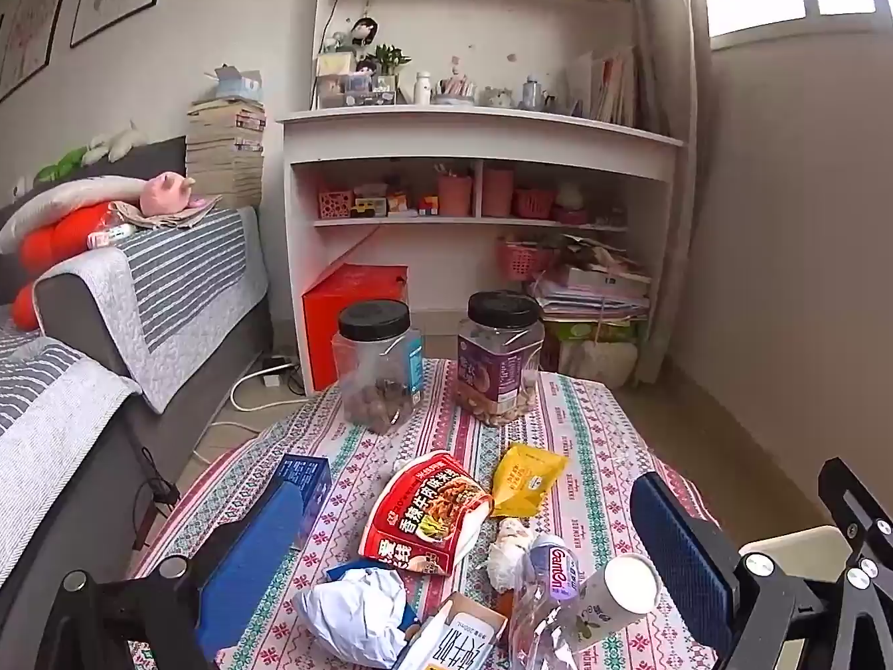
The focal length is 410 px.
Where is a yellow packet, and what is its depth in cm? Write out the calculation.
Position in the image: (528, 471)
Opposite edges: (494, 475), (546, 492)
Span in pixels = sqrt((546 - 494)**2 + (492 - 475)**2) = 55 px
Actual span ~ 6.4 cm
Depth = focal length * actual span / span in pixels = 410 * 6.4 / 55 = 47.7 cm
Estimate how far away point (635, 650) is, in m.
0.270
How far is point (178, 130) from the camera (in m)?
0.957
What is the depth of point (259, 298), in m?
1.140
